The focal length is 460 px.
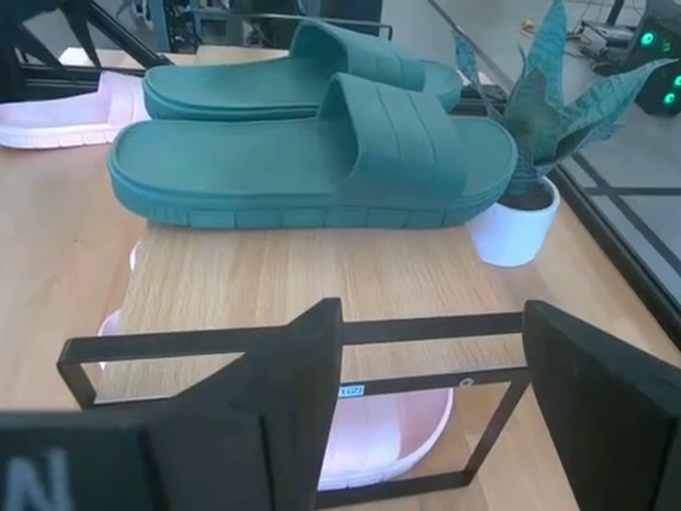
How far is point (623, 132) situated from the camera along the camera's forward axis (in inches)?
104.43

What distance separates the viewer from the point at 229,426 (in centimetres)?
6.0

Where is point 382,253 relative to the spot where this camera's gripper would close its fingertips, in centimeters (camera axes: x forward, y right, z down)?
(16.7, 0.5, -2.0)

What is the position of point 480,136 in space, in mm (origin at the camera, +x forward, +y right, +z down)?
(298, 93, -79)

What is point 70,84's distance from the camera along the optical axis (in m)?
0.686

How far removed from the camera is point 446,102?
33.9 cm

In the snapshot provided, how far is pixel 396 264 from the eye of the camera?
0.879 ft

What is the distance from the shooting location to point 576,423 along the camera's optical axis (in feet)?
0.254

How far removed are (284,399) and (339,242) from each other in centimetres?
20.6

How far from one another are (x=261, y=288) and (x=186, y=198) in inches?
2.55

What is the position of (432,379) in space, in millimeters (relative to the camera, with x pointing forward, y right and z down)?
(211, 43, 58)

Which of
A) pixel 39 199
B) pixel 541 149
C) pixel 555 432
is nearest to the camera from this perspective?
pixel 555 432

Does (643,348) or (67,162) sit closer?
(643,348)

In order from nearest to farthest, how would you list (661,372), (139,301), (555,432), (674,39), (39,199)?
(661,372)
(555,432)
(139,301)
(39,199)
(674,39)

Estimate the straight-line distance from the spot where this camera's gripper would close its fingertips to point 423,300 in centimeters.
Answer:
14.4

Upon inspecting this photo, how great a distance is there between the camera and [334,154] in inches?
11.45

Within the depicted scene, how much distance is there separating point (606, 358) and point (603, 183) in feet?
8.377

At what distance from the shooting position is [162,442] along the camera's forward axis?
0.150ft

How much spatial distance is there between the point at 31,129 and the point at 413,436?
22.35 inches

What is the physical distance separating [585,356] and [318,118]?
27.6cm

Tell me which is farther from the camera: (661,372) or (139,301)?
(139,301)

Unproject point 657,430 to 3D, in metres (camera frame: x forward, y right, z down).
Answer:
(0.057, 0.042, 0.023)

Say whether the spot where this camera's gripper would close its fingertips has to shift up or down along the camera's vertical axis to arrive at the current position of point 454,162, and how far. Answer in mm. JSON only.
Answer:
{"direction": "up", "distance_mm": 73}

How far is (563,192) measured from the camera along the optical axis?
22.81 inches

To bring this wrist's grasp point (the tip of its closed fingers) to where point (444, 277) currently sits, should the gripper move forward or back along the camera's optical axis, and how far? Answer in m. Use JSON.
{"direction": "forward", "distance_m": 0.155}

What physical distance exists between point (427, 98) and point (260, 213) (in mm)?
133
